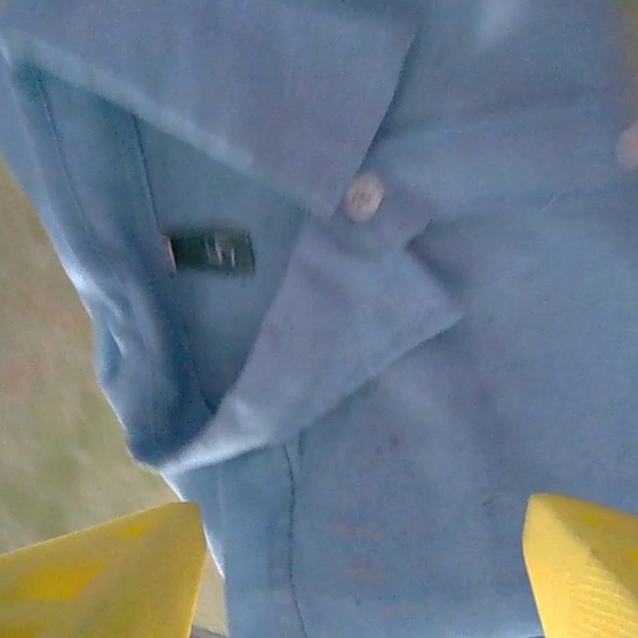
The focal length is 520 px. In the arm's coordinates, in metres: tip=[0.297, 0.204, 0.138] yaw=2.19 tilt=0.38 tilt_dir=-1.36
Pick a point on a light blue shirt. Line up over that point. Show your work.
Light blue shirt: pixel (461, 332)
Going straight down, the gripper lands at: (457, 347)
Offset right in the picture ≈ 0.001 m
Offset up in the picture ≈ 0.005 m
Picture right, in the arm's axes = (cos(yaw), sin(yaw)) = (cos(2.19), sin(2.19)) = (-0.580, 0.814)
Picture up, in the arm's axes = (-sin(yaw), cos(yaw)) = (-0.814, -0.580)
Move = offset right × picture right + offset up × picture up = 0.001 × (-0.580, 0.814) + 0.005 × (-0.814, -0.580) = (-0.005, -0.002) m
Target = tip + move = (0.297, 0.204) + (-0.005, -0.002) = (0.292, 0.202) m
Length of the move = √((-0.005)² + (-0.002)²) = 0.005 m
Lined up already (within 0.02 m)? 0.005 < 0.02, so yes
